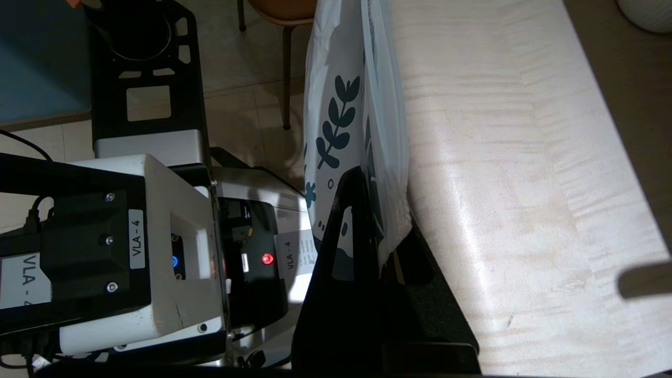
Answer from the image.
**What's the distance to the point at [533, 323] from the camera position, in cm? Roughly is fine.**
29 cm

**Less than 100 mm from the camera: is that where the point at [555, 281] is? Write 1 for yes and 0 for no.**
0

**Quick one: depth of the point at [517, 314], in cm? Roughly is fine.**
29 cm

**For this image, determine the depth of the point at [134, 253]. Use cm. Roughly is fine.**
22 cm

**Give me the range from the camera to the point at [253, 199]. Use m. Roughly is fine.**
0.82 m

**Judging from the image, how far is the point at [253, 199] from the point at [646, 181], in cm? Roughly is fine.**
70 cm

